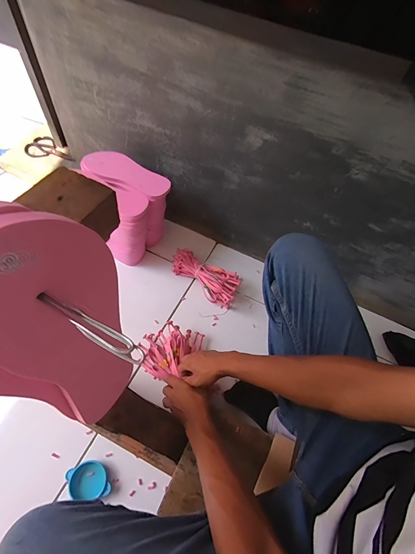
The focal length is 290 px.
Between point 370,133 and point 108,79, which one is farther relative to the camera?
point 108,79

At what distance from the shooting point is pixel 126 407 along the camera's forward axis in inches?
17.73

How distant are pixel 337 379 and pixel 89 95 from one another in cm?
83.2

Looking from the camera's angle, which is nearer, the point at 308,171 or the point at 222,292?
the point at 308,171

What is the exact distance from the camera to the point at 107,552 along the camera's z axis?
11.77 inches

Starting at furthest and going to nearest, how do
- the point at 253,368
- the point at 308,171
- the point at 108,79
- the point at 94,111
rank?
the point at 94,111 > the point at 108,79 > the point at 308,171 > the point at 253,368

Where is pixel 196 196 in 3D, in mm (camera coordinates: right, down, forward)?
(-30, -226, 813)

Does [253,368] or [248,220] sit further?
[248,220]

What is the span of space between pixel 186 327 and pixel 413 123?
612 mm

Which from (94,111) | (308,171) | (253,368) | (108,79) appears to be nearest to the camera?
(253,368)

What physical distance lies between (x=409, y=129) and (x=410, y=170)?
2.82 inches

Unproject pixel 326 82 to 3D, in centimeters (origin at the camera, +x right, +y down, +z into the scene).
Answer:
(19.9, -32.6, 48.3)

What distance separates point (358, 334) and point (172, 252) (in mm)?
572

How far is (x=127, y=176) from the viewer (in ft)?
2.389

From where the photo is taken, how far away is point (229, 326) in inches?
30.58

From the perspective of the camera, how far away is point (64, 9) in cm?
59.5

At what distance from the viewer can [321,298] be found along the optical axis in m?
0.459

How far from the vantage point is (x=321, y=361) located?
1.334 ft

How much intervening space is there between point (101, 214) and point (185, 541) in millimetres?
379

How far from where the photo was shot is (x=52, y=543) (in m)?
0.292

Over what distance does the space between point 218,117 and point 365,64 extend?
0.914 ft

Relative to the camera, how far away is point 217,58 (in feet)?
1.766

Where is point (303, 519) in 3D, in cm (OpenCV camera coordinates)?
(12.3, 31.1, 37.2)
